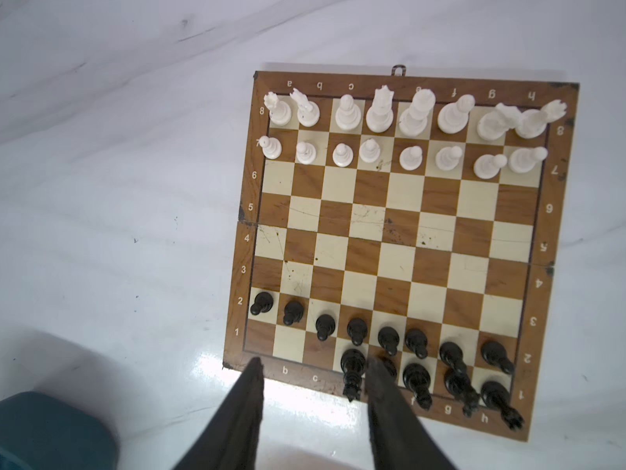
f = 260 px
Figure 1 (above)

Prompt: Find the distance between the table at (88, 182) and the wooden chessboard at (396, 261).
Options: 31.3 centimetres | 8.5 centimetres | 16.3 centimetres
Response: 31.3 centimetres

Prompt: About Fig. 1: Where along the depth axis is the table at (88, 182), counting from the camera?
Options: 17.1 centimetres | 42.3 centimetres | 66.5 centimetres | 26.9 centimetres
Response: 26.9 centimetres

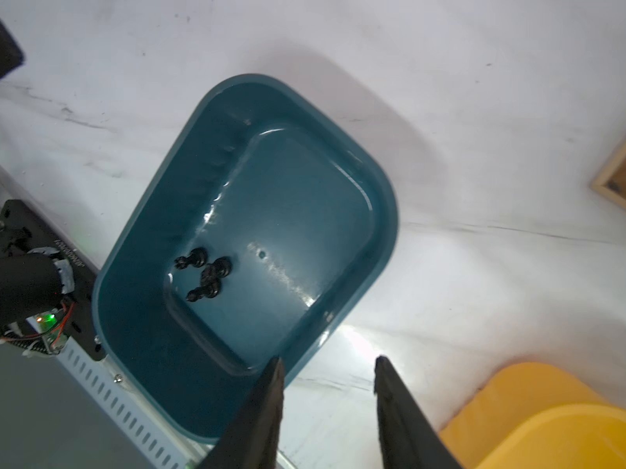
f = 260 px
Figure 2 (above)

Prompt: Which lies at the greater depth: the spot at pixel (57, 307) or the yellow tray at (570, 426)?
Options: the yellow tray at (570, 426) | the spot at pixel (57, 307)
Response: the spot at pixel (57, 307)

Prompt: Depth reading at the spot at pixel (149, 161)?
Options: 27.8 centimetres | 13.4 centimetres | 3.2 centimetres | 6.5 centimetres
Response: 27.8 centimetres

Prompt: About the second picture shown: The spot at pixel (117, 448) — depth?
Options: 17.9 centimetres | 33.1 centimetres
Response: 33.1 centimetres

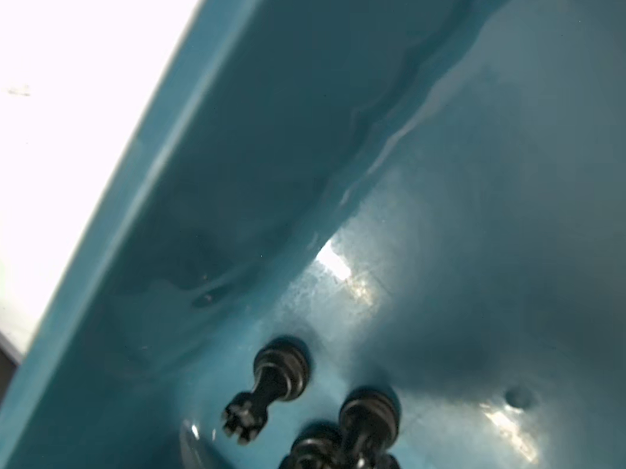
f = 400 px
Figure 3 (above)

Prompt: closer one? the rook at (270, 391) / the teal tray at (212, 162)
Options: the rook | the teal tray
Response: the teal tray

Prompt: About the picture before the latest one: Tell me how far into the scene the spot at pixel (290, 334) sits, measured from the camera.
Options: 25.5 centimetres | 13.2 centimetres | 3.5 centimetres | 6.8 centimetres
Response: 25.5 centimetres

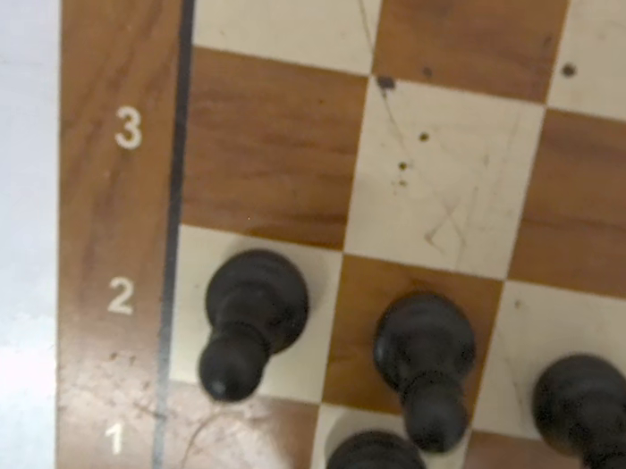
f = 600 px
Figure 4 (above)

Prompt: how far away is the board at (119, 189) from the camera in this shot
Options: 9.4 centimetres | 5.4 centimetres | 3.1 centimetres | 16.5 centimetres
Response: 9.4 centimetres

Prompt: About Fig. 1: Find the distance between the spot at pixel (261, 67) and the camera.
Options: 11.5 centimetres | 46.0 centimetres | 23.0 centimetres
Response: 23.0 centimetres

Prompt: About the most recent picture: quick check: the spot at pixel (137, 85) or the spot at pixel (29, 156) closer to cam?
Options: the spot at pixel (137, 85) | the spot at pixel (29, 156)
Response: the spot at pixel (137, 85)

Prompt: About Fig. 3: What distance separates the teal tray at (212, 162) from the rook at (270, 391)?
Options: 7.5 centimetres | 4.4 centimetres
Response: 7.5 centimetres

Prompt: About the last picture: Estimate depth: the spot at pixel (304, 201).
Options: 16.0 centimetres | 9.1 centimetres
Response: 9.1 centimetres

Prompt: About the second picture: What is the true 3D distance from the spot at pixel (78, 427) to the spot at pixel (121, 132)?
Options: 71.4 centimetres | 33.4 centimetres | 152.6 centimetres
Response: 33.4 centimetres

